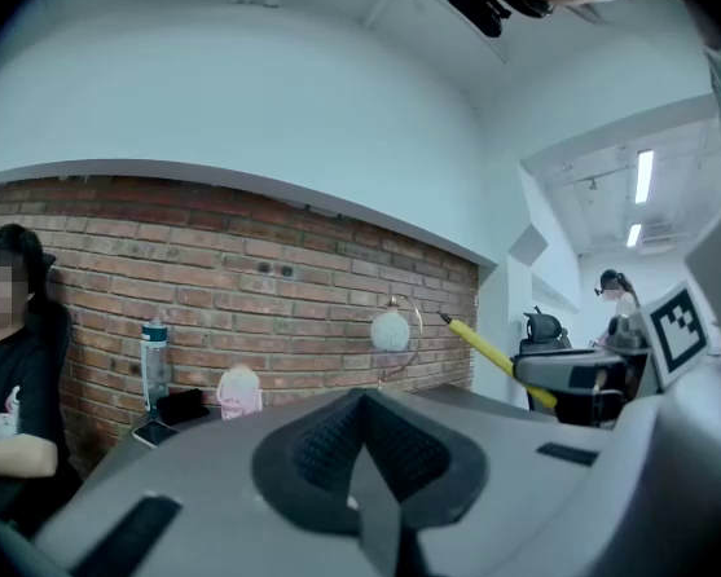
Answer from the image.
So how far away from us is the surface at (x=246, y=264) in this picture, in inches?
about 21.5 in
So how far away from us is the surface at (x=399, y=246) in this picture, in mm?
about 815 mm
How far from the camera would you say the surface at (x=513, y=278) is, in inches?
about 36.6 in
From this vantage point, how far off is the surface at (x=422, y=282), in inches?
about 33.8 in
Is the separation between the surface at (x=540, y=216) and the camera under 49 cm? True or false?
false
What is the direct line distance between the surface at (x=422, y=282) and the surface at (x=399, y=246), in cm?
about 19.7 cm
